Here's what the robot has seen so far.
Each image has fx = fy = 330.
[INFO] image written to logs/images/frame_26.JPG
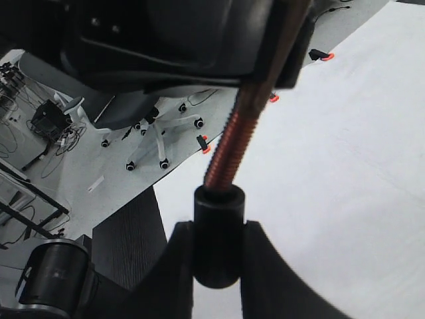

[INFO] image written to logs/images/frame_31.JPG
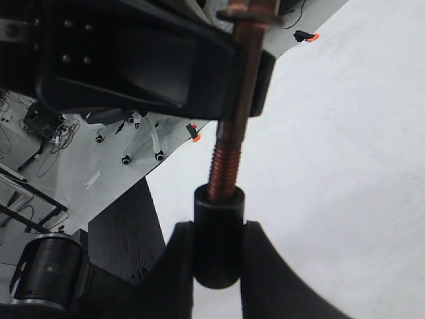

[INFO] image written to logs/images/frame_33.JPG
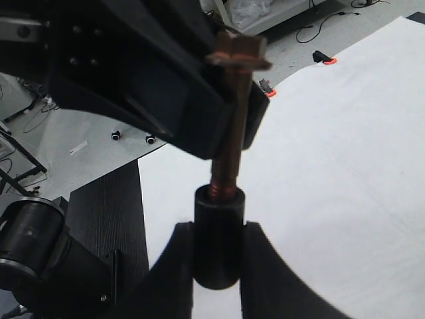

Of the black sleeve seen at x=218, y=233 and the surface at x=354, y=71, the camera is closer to the black sleeve seen at x=218, y=233.
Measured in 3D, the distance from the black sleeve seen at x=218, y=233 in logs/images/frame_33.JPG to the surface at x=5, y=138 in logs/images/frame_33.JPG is 112.8 inches.
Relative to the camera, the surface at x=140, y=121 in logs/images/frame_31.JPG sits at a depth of 102.2 inches.
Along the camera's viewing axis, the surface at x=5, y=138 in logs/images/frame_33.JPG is 97.7 inches out.
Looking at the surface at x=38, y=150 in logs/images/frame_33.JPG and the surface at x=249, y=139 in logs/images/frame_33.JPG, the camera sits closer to the surface at x=249, y=139 in logs/images/frame_33.JPG.
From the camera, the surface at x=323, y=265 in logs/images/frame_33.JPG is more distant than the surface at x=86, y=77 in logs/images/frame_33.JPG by 9.7 inches.
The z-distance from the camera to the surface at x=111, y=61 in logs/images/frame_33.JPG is 4.5 inches.
